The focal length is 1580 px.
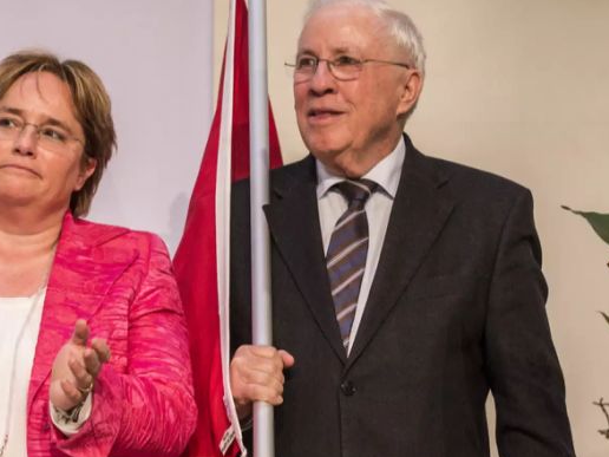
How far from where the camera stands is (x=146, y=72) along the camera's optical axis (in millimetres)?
3691

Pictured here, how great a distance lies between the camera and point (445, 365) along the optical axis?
296cm

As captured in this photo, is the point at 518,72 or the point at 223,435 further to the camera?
the point at 518,72

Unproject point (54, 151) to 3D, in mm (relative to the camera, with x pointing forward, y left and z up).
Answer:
(3107, 486, 149)

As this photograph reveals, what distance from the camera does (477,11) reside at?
3.95 metres

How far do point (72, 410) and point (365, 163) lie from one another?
2.73 feet

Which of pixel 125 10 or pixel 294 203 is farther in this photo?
pixel 125 10

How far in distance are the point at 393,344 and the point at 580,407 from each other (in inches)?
41.7

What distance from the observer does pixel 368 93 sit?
3.20m

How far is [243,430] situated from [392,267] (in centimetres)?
43

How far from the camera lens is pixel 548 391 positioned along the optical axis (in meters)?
2.96

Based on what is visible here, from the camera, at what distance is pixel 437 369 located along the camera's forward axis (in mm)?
2948

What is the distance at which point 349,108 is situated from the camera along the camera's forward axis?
318 centimetres

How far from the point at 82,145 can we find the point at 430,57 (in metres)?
1.11

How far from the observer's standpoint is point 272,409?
287cm

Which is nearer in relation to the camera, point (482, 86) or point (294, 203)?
point (294, 203)

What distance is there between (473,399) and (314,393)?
31 cm

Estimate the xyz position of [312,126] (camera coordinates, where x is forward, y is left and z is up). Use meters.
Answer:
(3.18, -0.02, 0.20)

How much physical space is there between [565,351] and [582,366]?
0.06 metres

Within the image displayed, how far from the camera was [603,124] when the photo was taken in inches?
155

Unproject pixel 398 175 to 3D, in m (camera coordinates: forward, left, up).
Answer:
(3.21, -0.19, 0.11)
